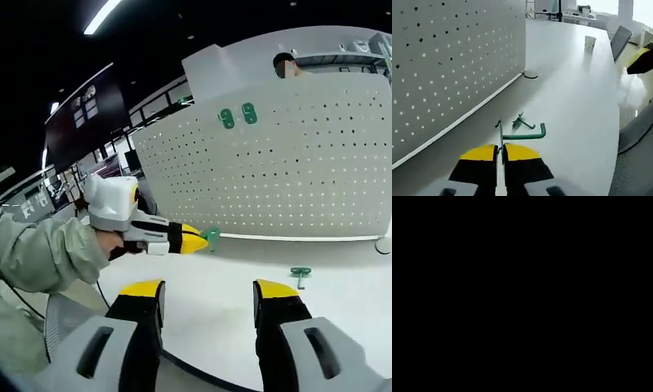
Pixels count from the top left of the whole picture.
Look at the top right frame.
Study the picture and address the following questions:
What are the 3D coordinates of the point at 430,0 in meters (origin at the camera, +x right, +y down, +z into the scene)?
(-0.137, -0.147, 0.154)

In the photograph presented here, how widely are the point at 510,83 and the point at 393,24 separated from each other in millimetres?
370

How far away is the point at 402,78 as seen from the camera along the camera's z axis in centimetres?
16.5

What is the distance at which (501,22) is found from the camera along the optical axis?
1.061ft

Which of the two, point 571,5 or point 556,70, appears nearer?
point 556,70

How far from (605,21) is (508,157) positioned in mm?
5454

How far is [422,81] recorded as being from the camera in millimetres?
201

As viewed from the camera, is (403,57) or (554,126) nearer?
(403,57)

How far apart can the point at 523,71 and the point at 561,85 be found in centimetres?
14.9

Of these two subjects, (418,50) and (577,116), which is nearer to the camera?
(418,50)

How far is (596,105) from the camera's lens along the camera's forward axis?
38.5cm

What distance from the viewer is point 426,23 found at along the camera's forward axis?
167mm

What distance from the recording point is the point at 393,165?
18.2cm

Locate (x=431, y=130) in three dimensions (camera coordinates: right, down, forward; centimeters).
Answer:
(-17.9, 7.3, 25.0)

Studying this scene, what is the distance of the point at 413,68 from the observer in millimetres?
177

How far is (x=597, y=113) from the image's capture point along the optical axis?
35.9 cm
